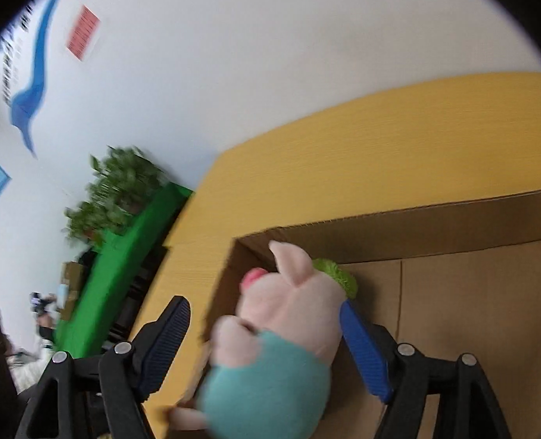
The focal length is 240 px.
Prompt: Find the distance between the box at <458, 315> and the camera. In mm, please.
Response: 150 mm

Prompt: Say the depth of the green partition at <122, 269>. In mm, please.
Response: 793 mm

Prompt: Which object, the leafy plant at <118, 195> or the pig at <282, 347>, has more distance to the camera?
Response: The leafy plant

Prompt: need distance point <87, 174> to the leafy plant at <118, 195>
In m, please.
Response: 0.689 m

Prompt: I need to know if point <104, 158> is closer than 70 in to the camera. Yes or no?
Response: Yes

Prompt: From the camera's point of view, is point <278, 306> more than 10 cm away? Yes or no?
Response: Yes

